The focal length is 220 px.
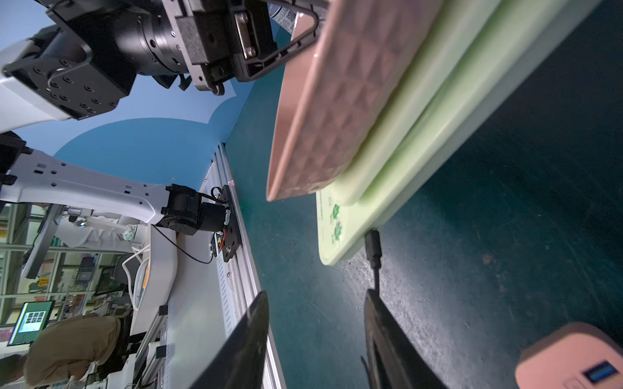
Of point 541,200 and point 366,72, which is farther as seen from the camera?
point 541,200

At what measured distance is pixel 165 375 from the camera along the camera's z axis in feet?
2.04

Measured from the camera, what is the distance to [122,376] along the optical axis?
0.77 metres

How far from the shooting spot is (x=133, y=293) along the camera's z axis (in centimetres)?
80.1

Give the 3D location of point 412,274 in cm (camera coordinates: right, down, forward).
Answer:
(9.6, 8.2, 20.8)

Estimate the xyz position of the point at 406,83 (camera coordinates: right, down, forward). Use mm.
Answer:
(30, -29, 70)

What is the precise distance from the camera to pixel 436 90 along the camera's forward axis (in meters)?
0.07

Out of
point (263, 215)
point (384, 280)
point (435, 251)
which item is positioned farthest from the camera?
point (263, 215)

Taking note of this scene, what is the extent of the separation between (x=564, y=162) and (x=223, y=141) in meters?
0.79

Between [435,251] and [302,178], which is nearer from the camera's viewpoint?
[302,178]

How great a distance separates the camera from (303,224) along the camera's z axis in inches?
13.50

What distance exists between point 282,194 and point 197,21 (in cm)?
14.0

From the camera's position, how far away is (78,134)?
1.981 ft

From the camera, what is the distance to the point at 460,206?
0.630ft

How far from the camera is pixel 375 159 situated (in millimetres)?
88

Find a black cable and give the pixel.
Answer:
[372,247]

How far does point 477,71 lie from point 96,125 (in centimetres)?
85.5

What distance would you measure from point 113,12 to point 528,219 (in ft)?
1.20
